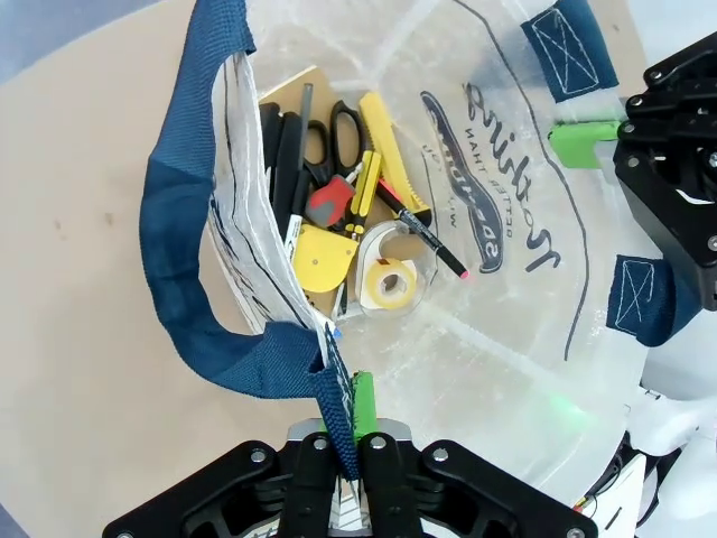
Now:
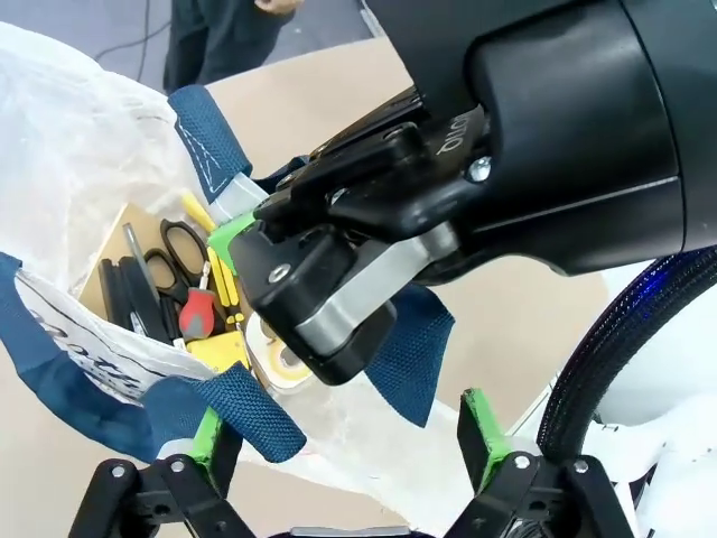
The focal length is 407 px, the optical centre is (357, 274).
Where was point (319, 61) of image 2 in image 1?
out of view
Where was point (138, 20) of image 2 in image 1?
out of view
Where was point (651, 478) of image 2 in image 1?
[676, 458]
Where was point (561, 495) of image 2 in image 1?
on the gripper
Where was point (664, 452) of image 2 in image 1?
[695, 436]
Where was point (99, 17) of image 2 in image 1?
out of view
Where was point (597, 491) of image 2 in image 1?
on the gripper
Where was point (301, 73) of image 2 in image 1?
out of view
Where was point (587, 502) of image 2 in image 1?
on the gripper
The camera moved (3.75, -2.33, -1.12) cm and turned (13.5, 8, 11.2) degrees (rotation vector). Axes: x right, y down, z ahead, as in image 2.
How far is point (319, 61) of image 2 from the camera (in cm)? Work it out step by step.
Same point in image 1: out of view, so can't triangulate
Depth ≈ 47.6 cm
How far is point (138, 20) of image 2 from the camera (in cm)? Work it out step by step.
Same point in image 1: out of view, so can't triangulate
Depth ≈ 109.9 cm
